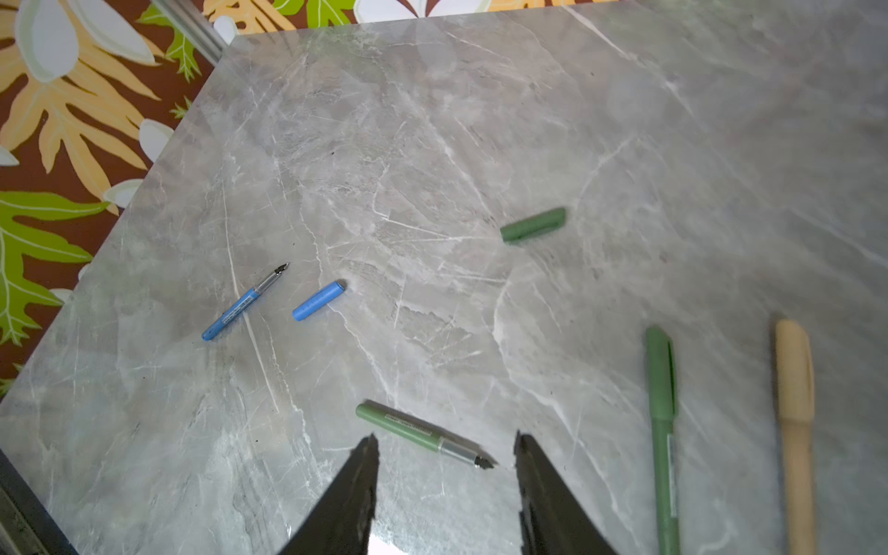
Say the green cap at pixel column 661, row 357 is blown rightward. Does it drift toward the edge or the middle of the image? the edge
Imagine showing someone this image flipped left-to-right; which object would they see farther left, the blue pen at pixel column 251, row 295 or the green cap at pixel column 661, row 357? the green cap
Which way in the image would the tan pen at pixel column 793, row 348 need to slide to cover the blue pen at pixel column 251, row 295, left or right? left
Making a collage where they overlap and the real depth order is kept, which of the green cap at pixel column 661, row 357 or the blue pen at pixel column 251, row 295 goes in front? the green cap
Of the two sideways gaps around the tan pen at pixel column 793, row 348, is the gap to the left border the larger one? yes
